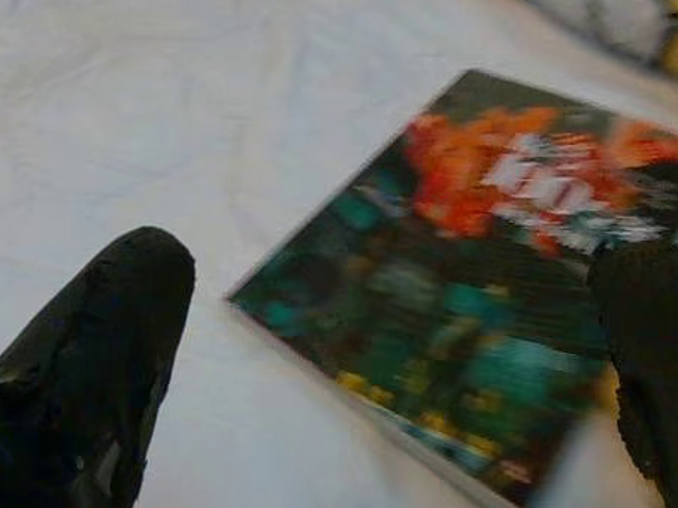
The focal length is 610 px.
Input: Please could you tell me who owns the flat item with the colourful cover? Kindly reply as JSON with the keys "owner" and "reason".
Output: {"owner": null, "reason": "The photo doesn't show who owns it, so I can't tell."}
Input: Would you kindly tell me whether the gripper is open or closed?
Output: The gripper is open, with its two fingers well apart.
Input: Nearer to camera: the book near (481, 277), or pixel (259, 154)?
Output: The book near (481, 277).
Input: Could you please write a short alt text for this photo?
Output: A blurry view past two black gripper fingers of a dark green item with orange and white markings, lying on a pale surface.
